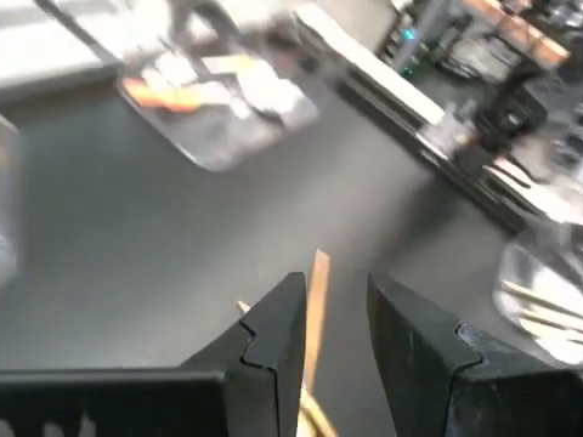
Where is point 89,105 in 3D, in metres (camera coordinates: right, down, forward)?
(-0.201, -0.113, 0.395)

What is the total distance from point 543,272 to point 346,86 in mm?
386

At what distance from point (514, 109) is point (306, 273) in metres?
0.35

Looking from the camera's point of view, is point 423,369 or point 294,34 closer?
point 423,369

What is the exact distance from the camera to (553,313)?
1.523 feet

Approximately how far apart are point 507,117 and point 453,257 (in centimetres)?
20.1

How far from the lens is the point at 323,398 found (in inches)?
11.76

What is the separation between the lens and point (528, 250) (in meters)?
0.53

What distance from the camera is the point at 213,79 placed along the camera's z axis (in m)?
0.47

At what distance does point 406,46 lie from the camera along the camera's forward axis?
211.8cm

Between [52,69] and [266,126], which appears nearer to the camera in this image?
[52,69]

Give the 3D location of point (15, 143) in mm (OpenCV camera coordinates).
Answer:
(-234, -63, 337)

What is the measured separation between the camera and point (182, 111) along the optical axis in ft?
1.42

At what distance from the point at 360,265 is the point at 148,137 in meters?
0.25

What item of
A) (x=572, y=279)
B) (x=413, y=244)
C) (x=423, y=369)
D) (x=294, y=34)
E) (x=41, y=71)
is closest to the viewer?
(x=423, y=369)

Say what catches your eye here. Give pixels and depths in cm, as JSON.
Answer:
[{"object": "slim gold knife", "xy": [316, 302], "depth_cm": 35.1}]

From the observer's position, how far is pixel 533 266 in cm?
50.9

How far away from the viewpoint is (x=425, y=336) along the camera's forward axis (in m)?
0.07
